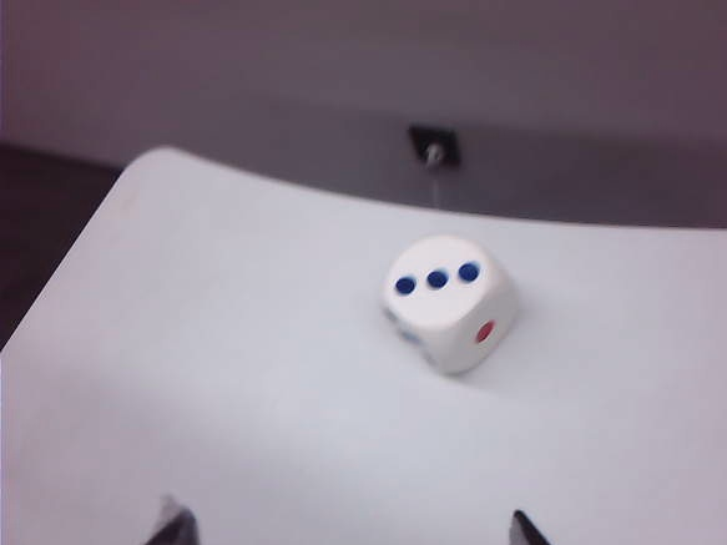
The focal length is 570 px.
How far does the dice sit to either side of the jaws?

Right by 3.5 centimeters.

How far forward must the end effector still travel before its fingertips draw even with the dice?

~28.8 centimeters.

